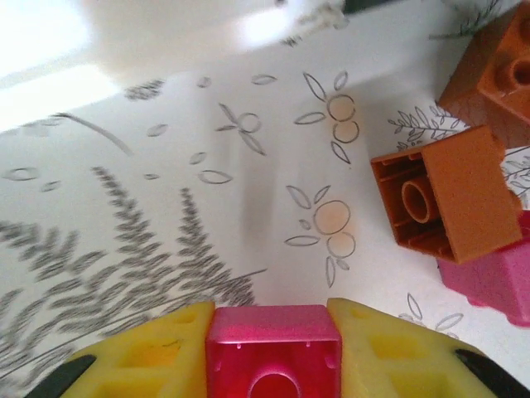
For a 50 millimeters opening, is the upturned orange brick at [447, 200] narrow enough?
Yes
What's the distance from my viewpoint to the pink brick at [273, 336]?
Roughly 75 millimeters
Does the flowered table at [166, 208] or the upturned orange brick at [447, 200] sit farther from the camera?
The flowered table
